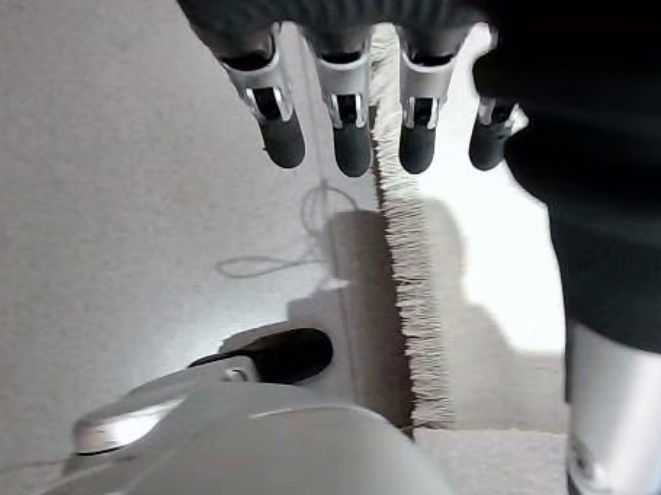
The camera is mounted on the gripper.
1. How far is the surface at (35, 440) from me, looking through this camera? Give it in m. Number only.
0.568
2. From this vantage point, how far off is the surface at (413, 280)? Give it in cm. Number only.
42.1
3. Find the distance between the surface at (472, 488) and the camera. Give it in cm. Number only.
36.8
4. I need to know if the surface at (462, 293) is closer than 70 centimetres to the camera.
Yes.
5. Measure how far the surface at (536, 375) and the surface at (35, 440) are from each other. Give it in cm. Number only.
58.8
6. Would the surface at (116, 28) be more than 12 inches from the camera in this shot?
Yes.
